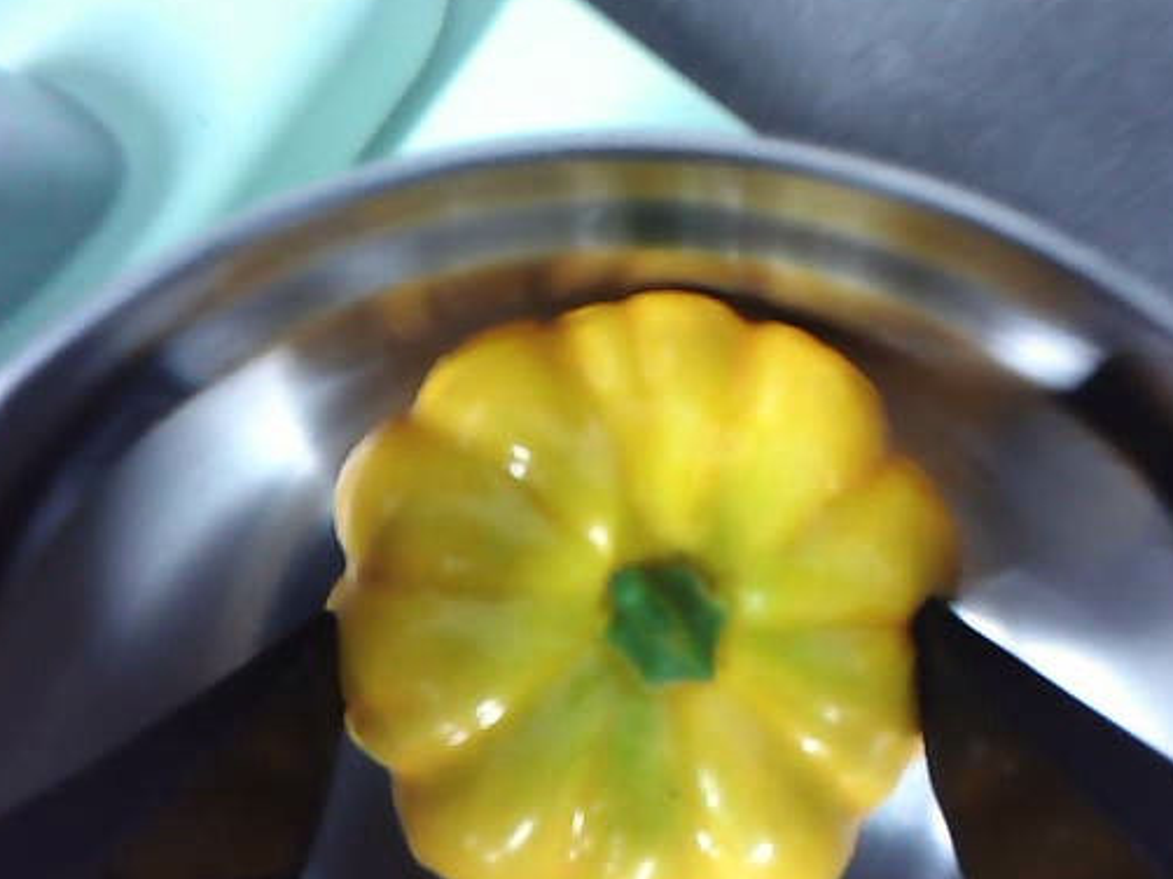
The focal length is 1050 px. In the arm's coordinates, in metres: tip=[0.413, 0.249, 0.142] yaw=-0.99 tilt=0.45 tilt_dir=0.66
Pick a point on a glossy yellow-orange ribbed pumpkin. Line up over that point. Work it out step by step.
Glossy yellow-orange ribbed pumpkin: pixel (641, 767)
Where the gripper would land: (634, 644)
Gap right in the image ≈ 0.001 m
Gap up in the image ≈ -0.013 m
Image right, in the arm's axes = (cos(yaw), sin(yaw)) = (cos(-0.99), sin(-0.99)) = (0.549, -0.836)
Image up, in the arm's axes = (-sin(yaw), cos(yaw)) = (0.836, 0.549)
Move = gap right × image right + gap up × image up = 0.001 × (0.549, -0.836) + (-0.013) × (0.836, 0.549) = (-0.010, -0.008) m
Target = tip + move = (0.413, 0.249) + (-0.010, -0.008) = (0.403, 0.241) m
Length of the move = √((-0.010)² + (-0.008)²) = 0.013 m
Lined up already (within 0.02 m)? 0.013 < 0.02, so yes
